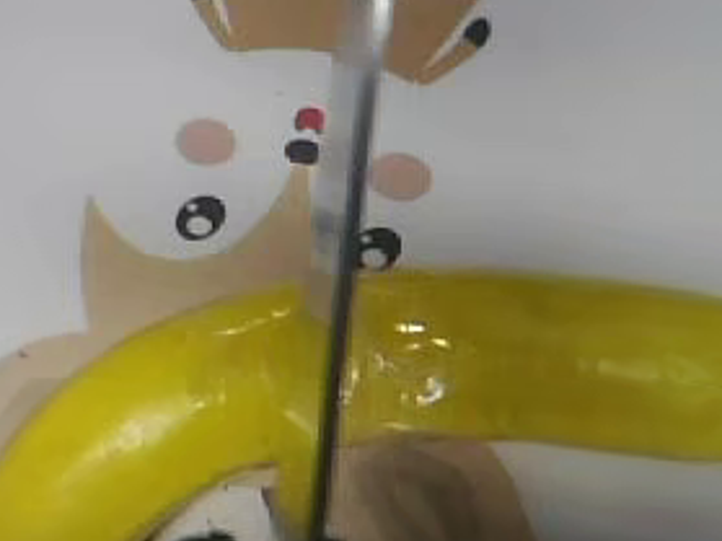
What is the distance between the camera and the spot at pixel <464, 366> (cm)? 23cm.
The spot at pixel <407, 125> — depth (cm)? 28cm.
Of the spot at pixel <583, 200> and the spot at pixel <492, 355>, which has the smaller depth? The spot at pixel <492, 355>.
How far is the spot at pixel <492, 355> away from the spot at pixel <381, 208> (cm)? 5cm.
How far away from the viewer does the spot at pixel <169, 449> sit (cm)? 23cm.
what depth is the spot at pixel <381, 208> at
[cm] 27cm.
